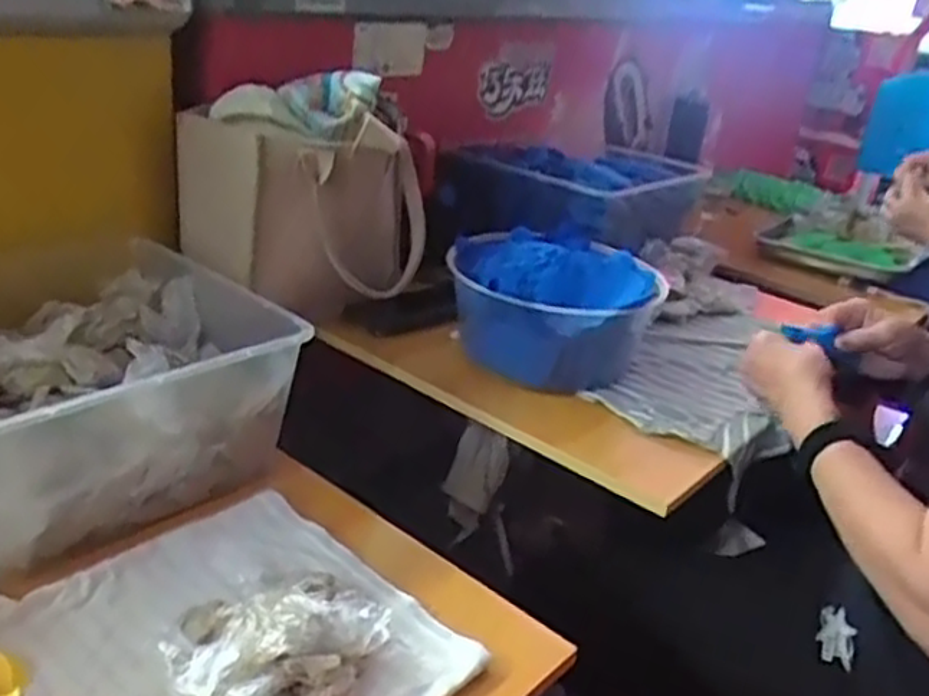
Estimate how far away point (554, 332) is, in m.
0.857
